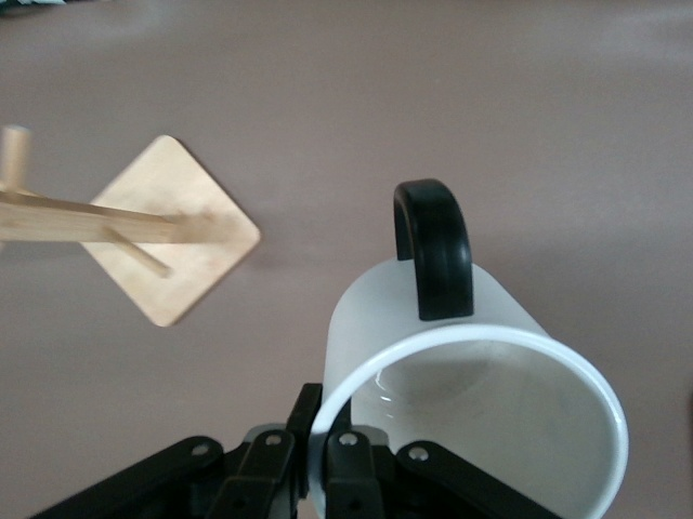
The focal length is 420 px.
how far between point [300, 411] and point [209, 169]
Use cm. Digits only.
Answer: 39.6
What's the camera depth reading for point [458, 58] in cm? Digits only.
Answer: 46.0
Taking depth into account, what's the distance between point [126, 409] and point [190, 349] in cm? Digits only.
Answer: 10.6
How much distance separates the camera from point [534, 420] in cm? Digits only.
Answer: 16.4
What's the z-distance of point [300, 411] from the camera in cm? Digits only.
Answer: 13.8
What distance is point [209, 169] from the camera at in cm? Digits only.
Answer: 47.3
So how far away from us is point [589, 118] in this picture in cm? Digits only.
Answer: 45.8
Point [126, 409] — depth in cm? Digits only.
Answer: 48.8
